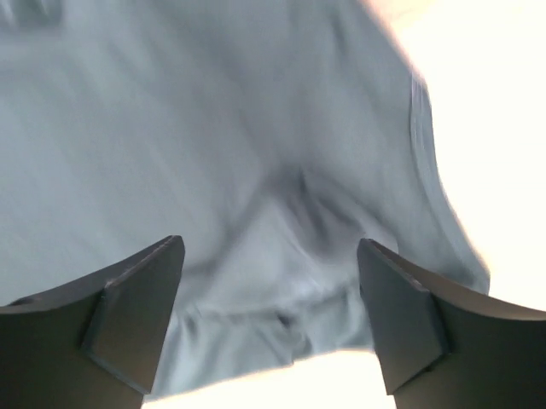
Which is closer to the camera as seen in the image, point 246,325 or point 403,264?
point 403,264

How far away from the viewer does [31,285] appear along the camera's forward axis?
0.285m

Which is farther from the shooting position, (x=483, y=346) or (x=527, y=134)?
(x=527, y=134)

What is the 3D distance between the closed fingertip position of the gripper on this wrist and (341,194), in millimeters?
86

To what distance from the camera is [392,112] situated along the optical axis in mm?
193

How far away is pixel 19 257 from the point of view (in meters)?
0.273

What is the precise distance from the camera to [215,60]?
0.193 meters

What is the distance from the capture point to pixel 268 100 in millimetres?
199

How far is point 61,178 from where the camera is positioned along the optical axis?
0.237 meters

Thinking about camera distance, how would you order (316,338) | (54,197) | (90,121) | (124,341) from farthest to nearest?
(316,338) → (54,197) → (90,121) → (124,341)

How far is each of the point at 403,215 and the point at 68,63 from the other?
23.2 centimetres

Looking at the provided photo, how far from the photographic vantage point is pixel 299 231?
234mm

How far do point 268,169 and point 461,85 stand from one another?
0.400ft

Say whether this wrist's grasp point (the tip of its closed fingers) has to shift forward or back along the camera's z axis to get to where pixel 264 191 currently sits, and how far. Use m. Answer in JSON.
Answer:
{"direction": "forward", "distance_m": 0.075}

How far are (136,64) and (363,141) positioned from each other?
144 millimetres

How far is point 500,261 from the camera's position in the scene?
22.7cm

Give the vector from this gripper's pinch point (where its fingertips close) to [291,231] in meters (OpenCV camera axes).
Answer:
(0.015, 0.001, 0.086)

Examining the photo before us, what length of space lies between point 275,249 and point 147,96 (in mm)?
133

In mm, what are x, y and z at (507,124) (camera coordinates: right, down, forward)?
(134, -46, 191)

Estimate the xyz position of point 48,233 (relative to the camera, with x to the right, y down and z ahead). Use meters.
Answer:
(-0.177, 0.023, 0.259)

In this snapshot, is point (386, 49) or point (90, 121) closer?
point (386, 49)

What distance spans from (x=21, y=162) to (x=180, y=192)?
117mm

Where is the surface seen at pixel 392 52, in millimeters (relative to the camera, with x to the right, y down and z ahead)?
(64, -82, 180)

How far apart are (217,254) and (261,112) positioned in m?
0.110

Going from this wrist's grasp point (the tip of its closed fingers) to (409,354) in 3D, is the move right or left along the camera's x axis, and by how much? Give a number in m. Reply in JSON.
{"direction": "right", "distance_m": 0.041}

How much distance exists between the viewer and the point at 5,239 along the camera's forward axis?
0.266 meters

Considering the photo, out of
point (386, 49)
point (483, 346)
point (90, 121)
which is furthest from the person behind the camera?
point (90, 121)
